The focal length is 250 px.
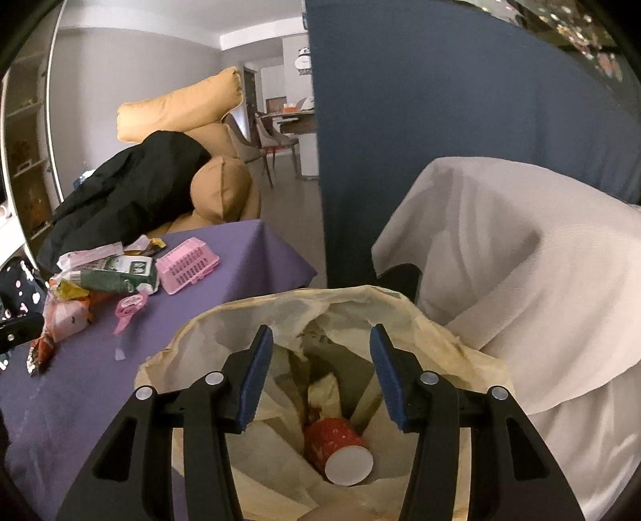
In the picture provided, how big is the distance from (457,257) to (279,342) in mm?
180

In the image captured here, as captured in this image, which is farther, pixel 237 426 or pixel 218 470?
pixel 237 426

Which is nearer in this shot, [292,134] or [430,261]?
[430,261]

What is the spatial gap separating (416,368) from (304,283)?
42.0 centimetres

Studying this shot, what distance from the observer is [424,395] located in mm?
69

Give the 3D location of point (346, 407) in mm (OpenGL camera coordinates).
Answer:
(30, -159, -254)

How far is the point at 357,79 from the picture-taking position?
0.829 feet

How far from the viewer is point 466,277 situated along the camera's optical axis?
17.5 centimetres

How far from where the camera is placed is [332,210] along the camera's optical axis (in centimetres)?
37.2

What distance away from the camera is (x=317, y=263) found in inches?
55.56

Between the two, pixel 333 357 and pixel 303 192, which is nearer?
pixel 333 357

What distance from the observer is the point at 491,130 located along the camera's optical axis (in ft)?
0.834

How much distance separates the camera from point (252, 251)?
35.6 cm

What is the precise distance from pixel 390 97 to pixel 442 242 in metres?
0.208

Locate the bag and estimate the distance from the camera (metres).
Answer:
(461, 353), 0.141 metres

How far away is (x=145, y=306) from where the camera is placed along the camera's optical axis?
0.252m

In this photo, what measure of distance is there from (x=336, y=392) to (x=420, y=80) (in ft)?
1.332

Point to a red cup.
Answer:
[339,451]

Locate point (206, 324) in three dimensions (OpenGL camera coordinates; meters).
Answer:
(-0.107, -0.051, -0.211)
